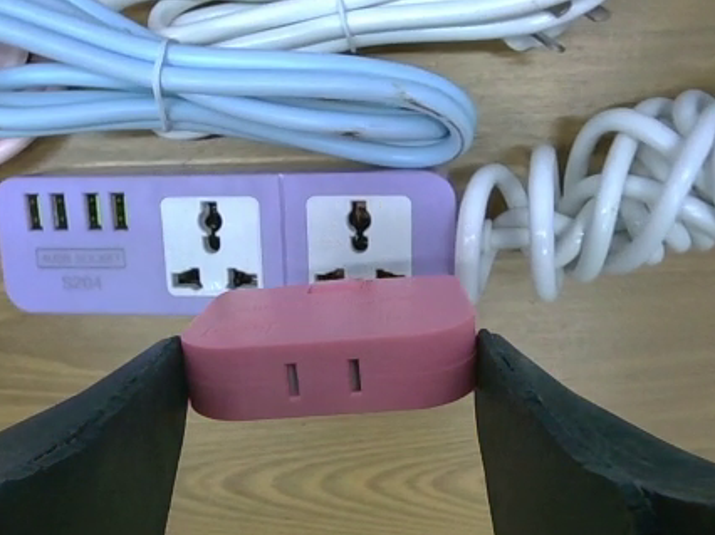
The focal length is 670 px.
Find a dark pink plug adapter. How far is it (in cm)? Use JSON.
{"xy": [380, 344], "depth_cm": 13.5}
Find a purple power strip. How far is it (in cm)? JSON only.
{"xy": [96, 244], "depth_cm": 22.5}
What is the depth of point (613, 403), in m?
0.262
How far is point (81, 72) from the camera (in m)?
0.201
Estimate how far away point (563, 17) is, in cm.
19.9
